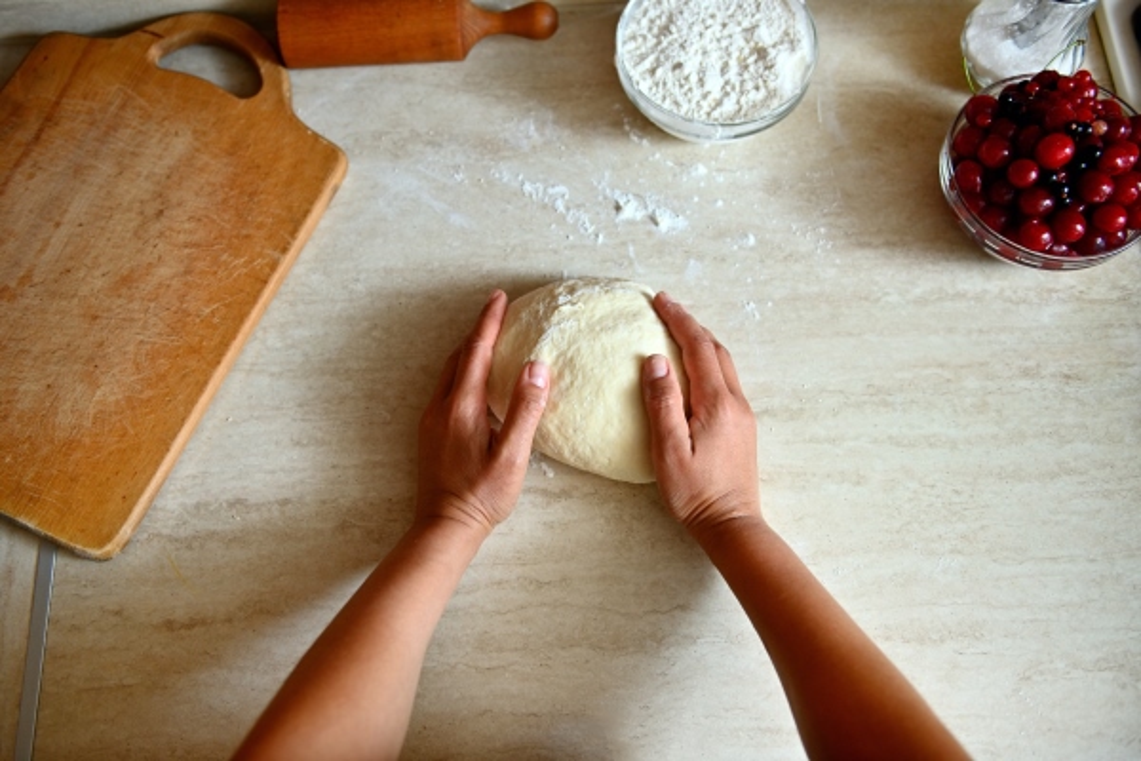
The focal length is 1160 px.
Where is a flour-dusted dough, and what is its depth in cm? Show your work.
Pixel: (586, 371)
Edge pixels: (563, 282), (615, 478)
Size in the image = √((615 − 563)² + (478 − 282)²) = 203 px
Physical size ≈ 13.6 cm
Depth = focal length × physical size ÷ size in the image = 1160 × 13.6 ÷ 203 = 77.7 cm
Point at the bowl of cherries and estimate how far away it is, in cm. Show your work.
Pixel: (1046, 172)
Edge pixels: (955, 118), (1140, 225)
Size in the image = √((1140 − 955)² + (225 − 118)²) = 214 px
Physical size ≈ 14.4 cm
Depth = focal length × physical size ÷ size in the image = 1160 × 14.4 ÷ 214 = 78.1 cm
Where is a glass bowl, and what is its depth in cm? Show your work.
Pixel: (993, 236)
Edge pixels: (947, 132), (1079, 269)
Size in the image = √((1079 − 947)² + (269 − 132)²) = 190 px
Physical size ≈ 13.5 cm
Depth = focal length × physical size ÷ size in the image = 1160 × 13.5 ÷ 190 = 82.4 cm
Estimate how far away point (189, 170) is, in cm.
87.5
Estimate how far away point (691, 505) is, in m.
0.769
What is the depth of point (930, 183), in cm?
88.1
